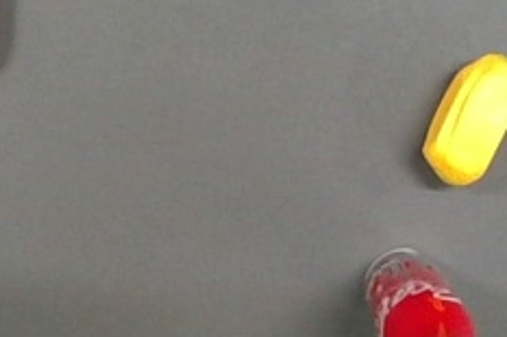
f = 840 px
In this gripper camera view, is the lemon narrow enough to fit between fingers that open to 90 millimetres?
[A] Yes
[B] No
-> A
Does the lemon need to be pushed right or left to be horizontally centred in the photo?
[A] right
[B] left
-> B
